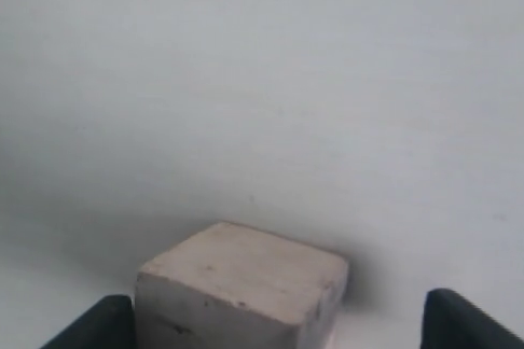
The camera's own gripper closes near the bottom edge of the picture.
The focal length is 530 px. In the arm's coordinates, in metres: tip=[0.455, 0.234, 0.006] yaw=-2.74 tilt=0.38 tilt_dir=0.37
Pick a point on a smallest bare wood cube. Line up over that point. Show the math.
Smallest bare wood cube: at (237, 306)
Spot straight below the gripper: (280, 333)
Gap right in the picture ≈ -0.005 m
Gap up in the picture ≈ 0.013 m
Picture right, in the arm's axes = (cos(yaw), sin(yaw)) = (cos(-2.74), sin(-2.74)) = (-0.920, -0.391)
Picture up, in the arm's axes = (-sin(yaw), cos(yaw)) = (0.391, -0.920)
Move = gap right × picture right + gap up × picture up = -0.005 × (-0.920, -0.391) + 0.013 × (0.391, -0.920) = (0.010, -0.010) m
New position = tip + move = (0.455, 0.234) + (0.010, -0.010) = (0.465, 0.224) m
Distance to move = √(0.010² + (-0.010)²) = 0.014 m
Lined up before the move (within 0.02 m)? 0.014 < 0.02, so yes
